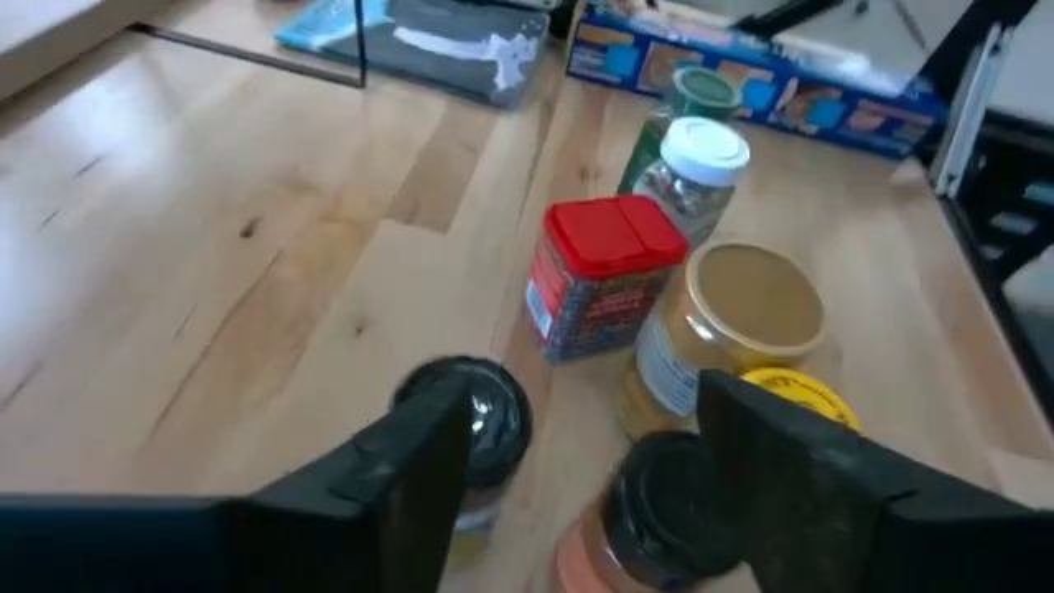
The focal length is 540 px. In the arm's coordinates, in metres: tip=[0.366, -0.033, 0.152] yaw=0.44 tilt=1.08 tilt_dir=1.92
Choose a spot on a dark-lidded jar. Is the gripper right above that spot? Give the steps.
Dark-lidded jar: pixel (659, 494)
Spot straight below the gripper: (490, 590)
Error right in the picture ~ 0.037 m
Error up in the picture ~ 0.004 m
Picture right, in the arm's axes = (cos(yaw), sin(yaw)) = (cos(0.44), sin(0.44)) = (0.905, 0.426)
Picture up, in the arm's axes = (-sin(yaw), cos(yaw)) = (-0.426, 0.905)
Move = error right * picture right + error up * picture up = 0.037 * (0.905, 0.426) + 0.004 * (-0.426, 0.905) = (0.032, 0.019) m
Goal = tip + move = (0.366, -0.033) + (0.032, 0.019) = (0.398, -0.014) m
Length of the move = sqrt(0.032**2 + 0.019**2) = 0.037 m
Lined up (within 0.02 m)? 0.037 >= 0.02, so no
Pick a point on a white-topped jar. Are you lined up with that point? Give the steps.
White-topped jar: pixel (705, 157)
Spot straight below the gripper: (490, 590)
Error right in the picture ~ 0.087 m
Error up in the picture ~ 0.177 m
Picture right, in the arm's axes = (cos(yaw), sin(yaw)) = (cos(0.44), sin(0.44)) = (0.905, 0.426)
Picture up, in the arm's axes = (-sin(yaw), cos(yaw)) = (-0.426, 0.905)
Move = error right * picture right + error up * picture up = 0.087 * (0.905, 0.426) + 0.177 * (-0.426, 0.905) = (0.003, 0.197) m
Goal = tip + move = (0.366, -0.033) + (0.003, 0.197) = (0.369, 0.164) m
Length of the move = sqrt(0.003**2 + 0.197**2) = 0.197 m
Lined up (within 0.02 m)? 0.197 >= 0.02, so no
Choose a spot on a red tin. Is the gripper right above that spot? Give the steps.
Red tin: pixel (601, 272)
Spot straight below the gripper: (490, 590)
Error right in the picture ~ 0.036 m
Error up in the picture ~ 0.117 m
Picture right, in the arm's axes = (cos(yaw), sin(yaw)) = (cos(0.44), sin(0.44)) = (0.905, 0.426)
Picture up, in the arm's axes = (-sin(yaw), cos(yaw)) = (-0.426, 0.905)
Move = error right * picture right + error up * picture up = 0.036 * (0.905, 0.426) + 0.117 * (-0.426, 0.905) = (-0.017, 0.121) m
Goal = tip + move = (0.366, -0.033) + (-0.017, 0.121) = (0.349, 0.088) m
Length of the move = sqrt((-0.017)**2 + 0.121**2) = 0.122 m
Lined up (within 0.02 m)? 0.122 >= 0.02, so no
